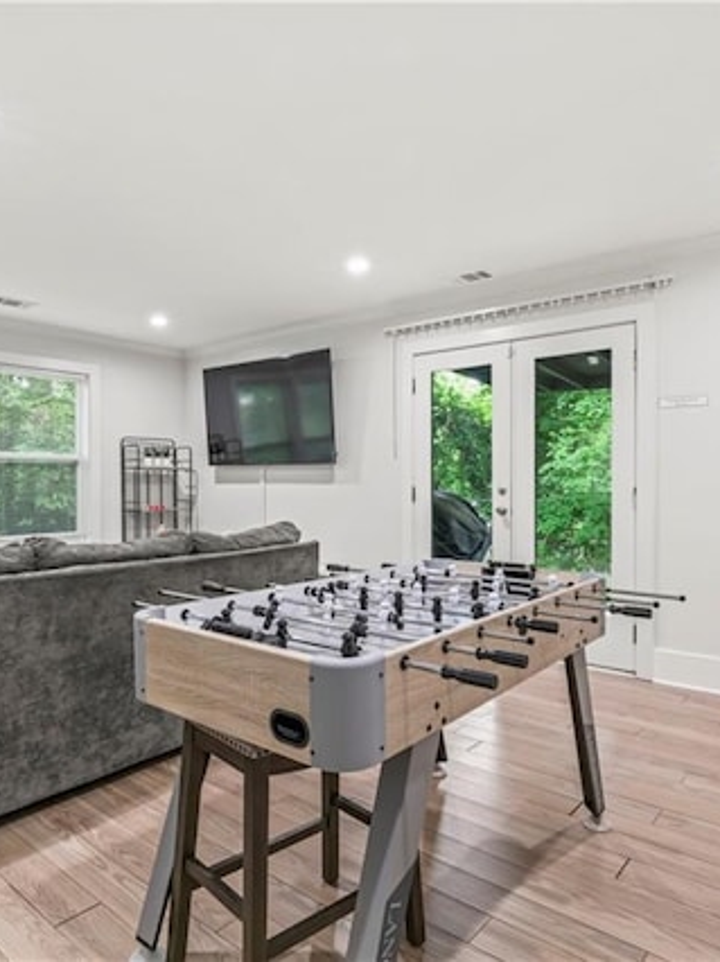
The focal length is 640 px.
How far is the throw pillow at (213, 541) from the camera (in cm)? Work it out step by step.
Edges: (191, 544), (235, 542)
True size: about 18.9 cm
Size in pixels = sqrt((235 - 191)^2 + (544 - 542)^2) = 44 px
Distance from the camera = focal length * true size / size in pixels = 640 * 18.9 / 44 = 274.9 cm
